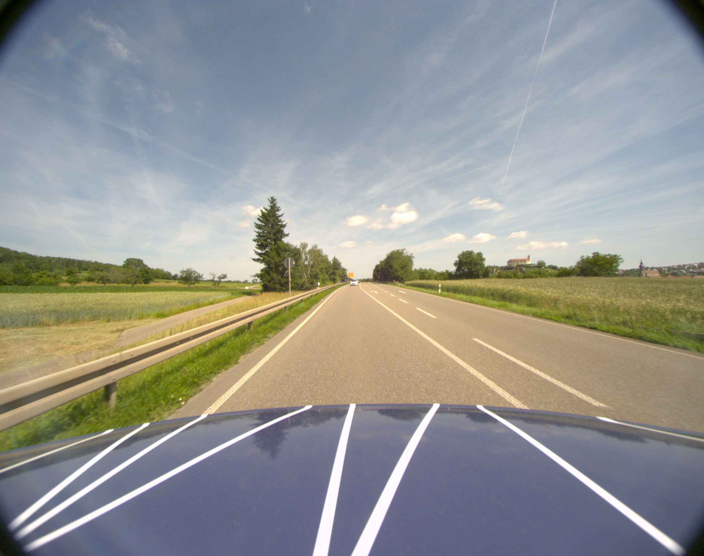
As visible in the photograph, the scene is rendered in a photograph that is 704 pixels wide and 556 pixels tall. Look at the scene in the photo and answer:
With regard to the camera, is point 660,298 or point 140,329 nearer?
point 660,298

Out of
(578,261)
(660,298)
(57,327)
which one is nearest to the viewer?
(660,298)

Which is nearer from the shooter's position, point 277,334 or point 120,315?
point 277,334

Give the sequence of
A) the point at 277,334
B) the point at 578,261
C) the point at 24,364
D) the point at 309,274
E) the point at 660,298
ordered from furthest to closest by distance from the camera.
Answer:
the point at 578,261
the point at 309,274
the point at 660,298
the point at 24,364
the point at 277,334

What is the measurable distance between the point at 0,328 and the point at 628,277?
6710 centimetres

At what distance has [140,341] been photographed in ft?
47.5

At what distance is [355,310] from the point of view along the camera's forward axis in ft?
42.2

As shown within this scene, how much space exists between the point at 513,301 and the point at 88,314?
33.0 m

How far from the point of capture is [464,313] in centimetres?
1134

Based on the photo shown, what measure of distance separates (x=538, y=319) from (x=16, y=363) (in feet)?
73.7

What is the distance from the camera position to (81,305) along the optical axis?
72.4 ft

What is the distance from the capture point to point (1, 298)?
29.2m

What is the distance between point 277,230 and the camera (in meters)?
54.0

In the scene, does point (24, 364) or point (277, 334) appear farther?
point (24, 364)

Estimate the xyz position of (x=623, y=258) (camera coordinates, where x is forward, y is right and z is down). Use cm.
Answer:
(5987, 6541, -552)

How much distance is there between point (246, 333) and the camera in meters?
6.83

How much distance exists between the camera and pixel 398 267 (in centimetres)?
7163

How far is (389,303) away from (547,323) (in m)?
8.45

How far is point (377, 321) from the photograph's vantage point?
9549mm

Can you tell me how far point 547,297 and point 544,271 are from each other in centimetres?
6952

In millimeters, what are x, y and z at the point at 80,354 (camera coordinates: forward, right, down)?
(12237, -13520, 3673)

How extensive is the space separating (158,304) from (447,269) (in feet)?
220

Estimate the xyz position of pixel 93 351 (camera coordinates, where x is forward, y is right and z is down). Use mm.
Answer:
(12780, -13417, 3630)
